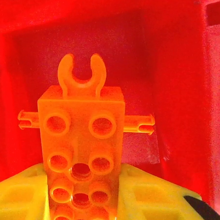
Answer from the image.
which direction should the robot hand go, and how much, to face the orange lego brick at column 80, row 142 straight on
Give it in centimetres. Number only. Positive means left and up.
0.1, 2.7
